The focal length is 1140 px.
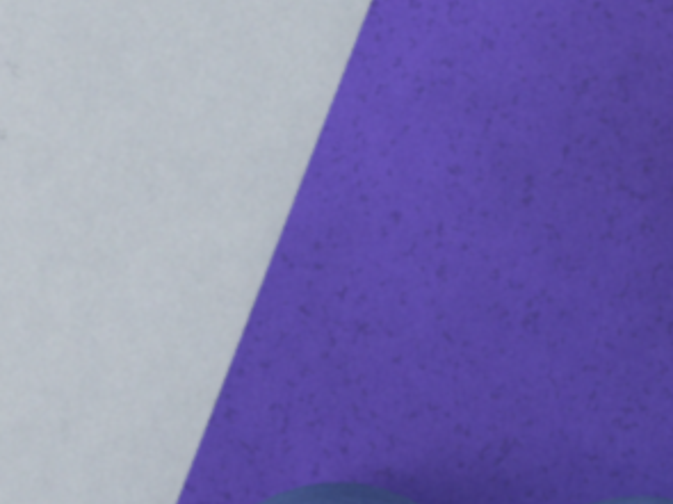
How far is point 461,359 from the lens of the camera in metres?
0.24

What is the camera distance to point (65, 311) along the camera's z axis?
0.23 meters

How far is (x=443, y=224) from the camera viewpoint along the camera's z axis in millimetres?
242

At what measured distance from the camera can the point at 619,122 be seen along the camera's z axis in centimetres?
24.6

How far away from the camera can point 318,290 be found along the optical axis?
239 millimetres

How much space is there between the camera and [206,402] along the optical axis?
9.41 inches

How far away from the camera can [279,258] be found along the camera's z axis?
0.24 metres

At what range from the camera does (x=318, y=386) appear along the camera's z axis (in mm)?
241

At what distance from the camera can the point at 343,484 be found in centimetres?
24.1
